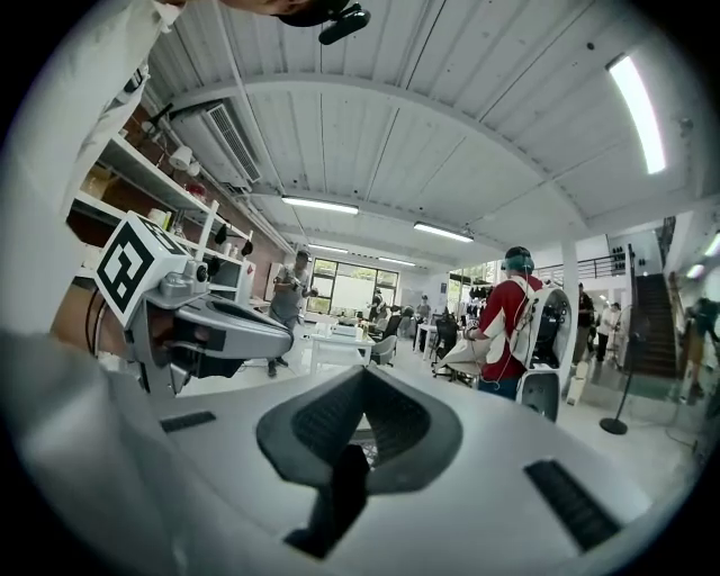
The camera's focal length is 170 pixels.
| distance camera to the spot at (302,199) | 2.27 metres |
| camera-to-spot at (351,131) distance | 1.43 metres |
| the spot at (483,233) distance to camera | 3.04 metres |
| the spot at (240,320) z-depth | 0.13 metres |
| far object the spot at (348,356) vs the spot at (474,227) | the spot at (474,227) |
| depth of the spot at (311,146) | 1.68 metres |
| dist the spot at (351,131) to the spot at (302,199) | 1.21 metres |
